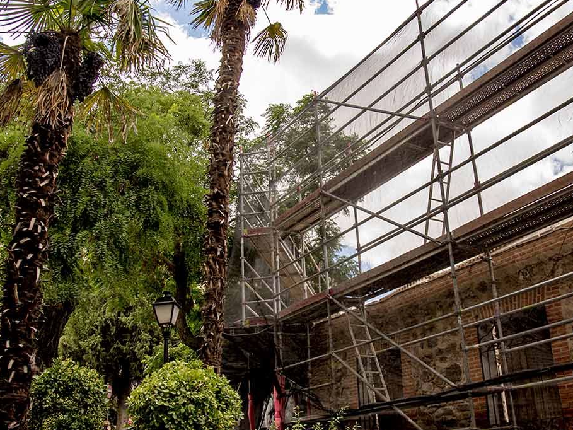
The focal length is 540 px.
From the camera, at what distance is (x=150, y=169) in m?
10.5

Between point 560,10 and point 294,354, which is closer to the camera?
point 560,10

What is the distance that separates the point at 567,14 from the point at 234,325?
27.7 ft

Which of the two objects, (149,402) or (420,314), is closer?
(149,402)

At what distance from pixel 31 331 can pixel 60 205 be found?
4.69 metres

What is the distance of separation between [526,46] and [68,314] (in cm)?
878

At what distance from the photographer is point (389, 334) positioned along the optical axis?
30.5 feet

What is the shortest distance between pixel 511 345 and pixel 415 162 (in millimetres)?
3333

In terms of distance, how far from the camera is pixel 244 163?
45.1 ft

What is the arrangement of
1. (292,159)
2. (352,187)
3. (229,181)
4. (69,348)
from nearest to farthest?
(229,181), (352,187), (292,159), (69,348)

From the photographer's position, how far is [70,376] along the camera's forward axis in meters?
6.75

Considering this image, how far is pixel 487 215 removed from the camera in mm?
6795

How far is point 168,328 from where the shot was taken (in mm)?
8232

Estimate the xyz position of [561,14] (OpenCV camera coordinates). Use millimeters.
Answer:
(3498, -2544, 6685)

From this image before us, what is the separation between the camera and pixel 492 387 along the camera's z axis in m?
6.59

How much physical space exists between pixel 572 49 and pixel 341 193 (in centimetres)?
455

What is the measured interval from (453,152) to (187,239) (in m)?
6.07

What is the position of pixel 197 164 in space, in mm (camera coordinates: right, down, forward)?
(-1875, -1074, 11933)

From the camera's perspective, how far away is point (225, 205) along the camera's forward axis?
788cm

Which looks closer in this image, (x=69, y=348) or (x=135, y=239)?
(x=135, y=239)

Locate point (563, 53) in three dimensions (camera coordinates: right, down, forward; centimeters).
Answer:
(353, -206, 669)

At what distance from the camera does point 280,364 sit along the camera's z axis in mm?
10694

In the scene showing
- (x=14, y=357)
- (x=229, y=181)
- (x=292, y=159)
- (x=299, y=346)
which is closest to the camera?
(x=14, y=357)
